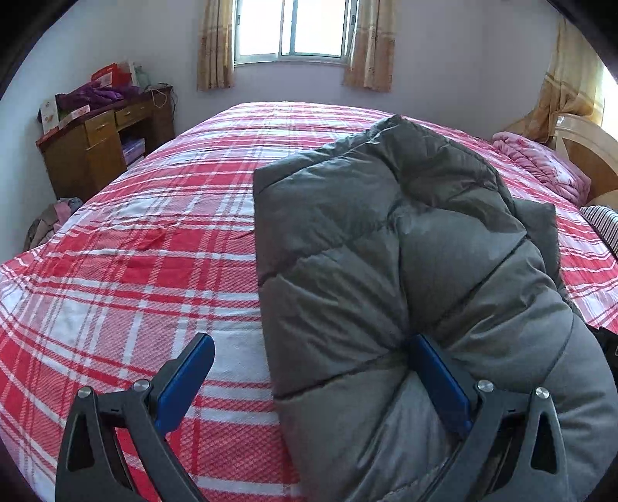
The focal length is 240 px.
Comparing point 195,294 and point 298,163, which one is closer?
point 298,163

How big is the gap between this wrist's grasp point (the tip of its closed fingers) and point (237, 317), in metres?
0.05

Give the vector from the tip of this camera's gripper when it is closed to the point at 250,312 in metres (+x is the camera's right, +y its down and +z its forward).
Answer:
(-0.041, -0.004, 0.024)

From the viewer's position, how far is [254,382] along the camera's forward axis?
121 millimetres

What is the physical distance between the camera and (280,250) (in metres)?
0.11

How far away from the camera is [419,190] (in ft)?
0.42

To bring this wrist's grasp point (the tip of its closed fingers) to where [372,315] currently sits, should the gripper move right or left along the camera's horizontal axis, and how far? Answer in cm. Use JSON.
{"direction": "right", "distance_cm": 2.7}

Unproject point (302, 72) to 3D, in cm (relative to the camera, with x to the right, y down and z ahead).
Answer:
(-7.4, -157.7, 147.4)

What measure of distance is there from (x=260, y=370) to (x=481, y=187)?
177 millimetres

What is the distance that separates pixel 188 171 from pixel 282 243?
0.972 feet

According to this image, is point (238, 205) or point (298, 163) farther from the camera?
point (238, 205)

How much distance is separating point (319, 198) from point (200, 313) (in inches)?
4.32

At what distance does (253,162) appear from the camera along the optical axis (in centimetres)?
33.2

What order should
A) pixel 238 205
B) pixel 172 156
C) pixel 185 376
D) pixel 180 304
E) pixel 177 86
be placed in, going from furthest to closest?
1. pixel 177 86
2. pixel 172 156
3. pixel 238 205
4. pixel 180 304
5. pixel 185 376

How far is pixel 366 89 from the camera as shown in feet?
5.09

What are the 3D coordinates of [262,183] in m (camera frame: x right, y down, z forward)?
(-0.027, -0.046, 0.124)

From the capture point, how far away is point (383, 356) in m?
0.10

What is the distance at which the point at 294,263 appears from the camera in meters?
0.11

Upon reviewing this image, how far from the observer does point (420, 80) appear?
143.0cm

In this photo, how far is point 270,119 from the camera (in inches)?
23.91

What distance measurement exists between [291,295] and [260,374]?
0.06m

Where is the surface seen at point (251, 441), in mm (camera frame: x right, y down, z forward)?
(-31, 90, 96)

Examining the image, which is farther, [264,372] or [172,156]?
[172,156]

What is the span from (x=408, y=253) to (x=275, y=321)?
0.07 m

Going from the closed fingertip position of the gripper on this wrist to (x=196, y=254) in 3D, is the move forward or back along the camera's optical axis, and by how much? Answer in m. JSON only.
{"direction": "forward", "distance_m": 0.058}

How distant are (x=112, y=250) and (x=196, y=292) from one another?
12.6cm

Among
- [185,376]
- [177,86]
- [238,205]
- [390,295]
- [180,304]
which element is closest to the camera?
[185,376]
